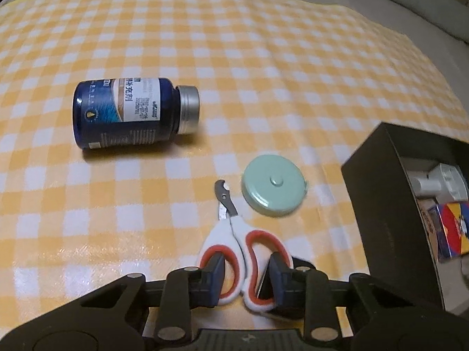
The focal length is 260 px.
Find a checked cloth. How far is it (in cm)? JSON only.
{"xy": [283, 59], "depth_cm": 29.6}
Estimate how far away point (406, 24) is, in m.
0.574
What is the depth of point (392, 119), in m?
0.295
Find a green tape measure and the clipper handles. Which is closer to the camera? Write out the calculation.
Green tape measure: at (275, 189), depth ≈ 19.4 cm
Clipper handles: at (245, 250), depth ≈ 16.6 cm
Comparison: 16.6 < 19.4
Closer: clipper handles
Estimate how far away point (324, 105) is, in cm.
27.2
